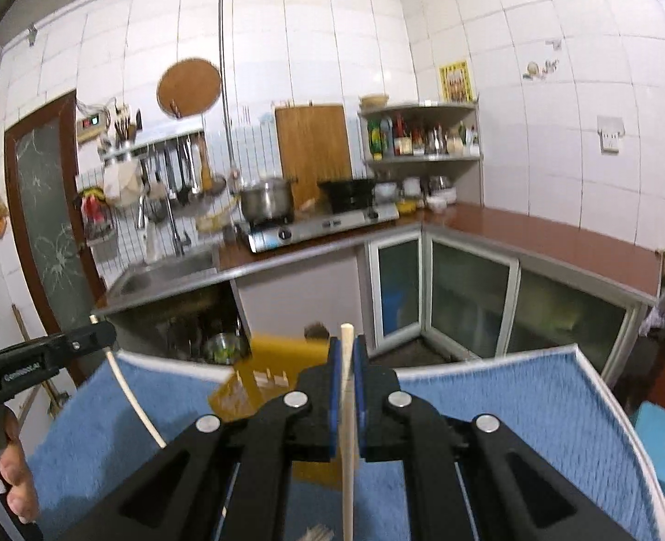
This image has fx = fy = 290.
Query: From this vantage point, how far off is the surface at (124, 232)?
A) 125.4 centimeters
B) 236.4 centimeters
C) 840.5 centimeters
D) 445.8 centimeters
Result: A) 125.4 centimeters
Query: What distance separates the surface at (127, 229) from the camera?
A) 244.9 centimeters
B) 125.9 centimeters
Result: B) 125.9 centimeters
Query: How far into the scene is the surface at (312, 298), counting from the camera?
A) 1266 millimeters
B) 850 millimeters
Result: A) 1266 millimeters
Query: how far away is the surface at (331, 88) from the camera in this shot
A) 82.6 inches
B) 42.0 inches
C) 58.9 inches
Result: C) 58.9 inches
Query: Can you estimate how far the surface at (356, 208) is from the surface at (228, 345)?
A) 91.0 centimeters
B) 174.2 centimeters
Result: A) 91.0 centimeters
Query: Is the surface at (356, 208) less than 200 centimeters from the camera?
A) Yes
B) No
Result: A) Yes
